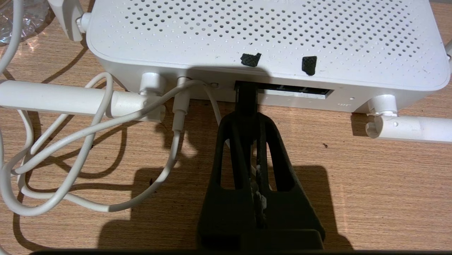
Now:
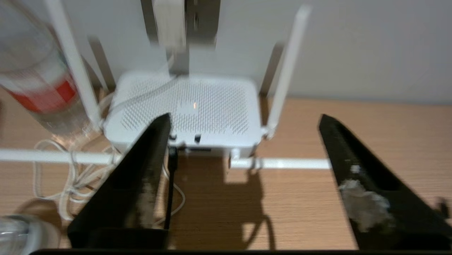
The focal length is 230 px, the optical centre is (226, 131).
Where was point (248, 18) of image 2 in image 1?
out of view
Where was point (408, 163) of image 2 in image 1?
out of view
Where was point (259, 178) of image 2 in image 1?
hidden
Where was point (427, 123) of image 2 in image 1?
out of view
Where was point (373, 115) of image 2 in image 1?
out of view
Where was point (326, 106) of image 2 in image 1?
out of view
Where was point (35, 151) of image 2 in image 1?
out of view
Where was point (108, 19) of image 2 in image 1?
out of view
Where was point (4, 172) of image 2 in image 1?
out of view
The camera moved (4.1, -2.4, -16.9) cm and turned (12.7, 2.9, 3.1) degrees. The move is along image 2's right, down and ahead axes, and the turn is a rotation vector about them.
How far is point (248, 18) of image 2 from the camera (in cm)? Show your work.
Match in image 1: out of view, so can't triangulate
Depth by eye ≈ 30.7 cm
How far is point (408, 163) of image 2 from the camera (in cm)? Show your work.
Match in image 1: out of view, so can't triangulate
Depth by eye ≈ 38.7 cm
